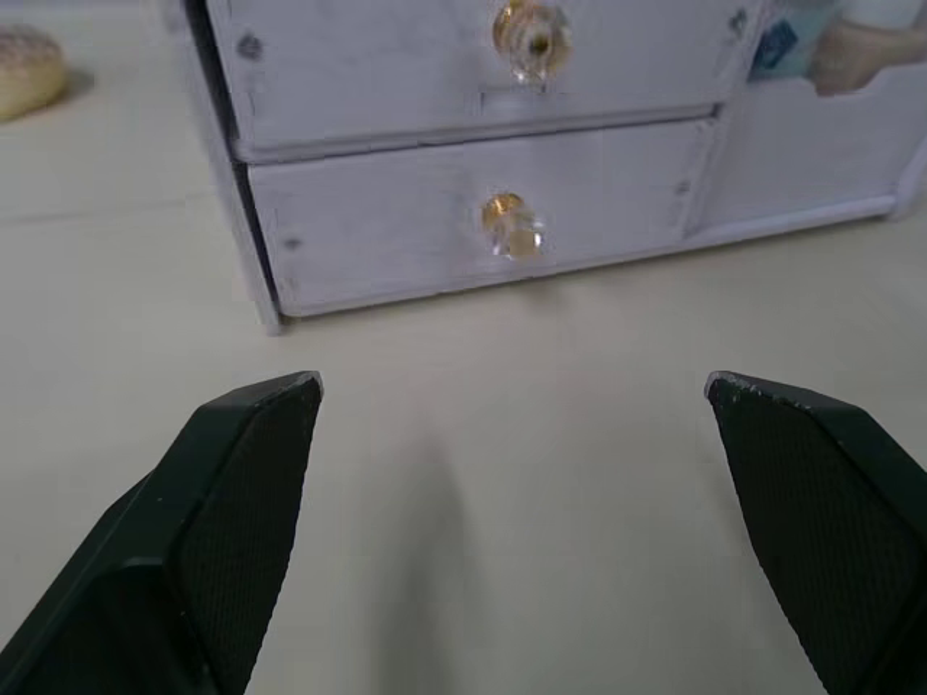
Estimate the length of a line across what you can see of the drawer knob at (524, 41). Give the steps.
Real span ≈ 2.2 cm
Edges: (494, 41), (571, 41)
Span in the image = 571 − 494 = 77 px
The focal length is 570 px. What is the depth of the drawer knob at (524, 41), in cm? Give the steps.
Depth = focal length × real span ÷ span in the image = 570 × 2.2 ÷ 77 = 16.3 cm
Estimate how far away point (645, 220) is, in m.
0.213
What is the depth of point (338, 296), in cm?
19.8
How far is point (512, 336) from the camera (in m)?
0.202
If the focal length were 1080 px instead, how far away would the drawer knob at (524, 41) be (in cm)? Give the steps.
Depth = focal length × real span ÷ span in the image = 1080 × 2.2 ÷ 77 = 30.9 cm
